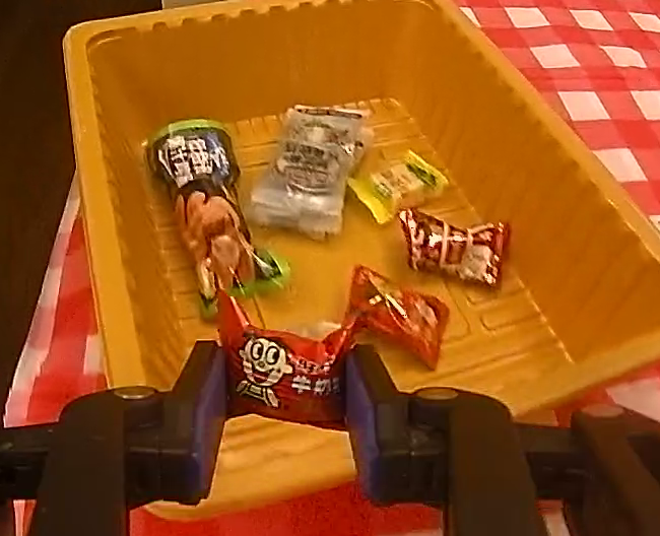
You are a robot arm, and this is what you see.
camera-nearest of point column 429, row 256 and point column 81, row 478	Point column 81, row 478.
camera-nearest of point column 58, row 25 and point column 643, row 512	Point column 643, row 512.
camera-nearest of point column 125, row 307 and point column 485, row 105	Point column 125, row 307.
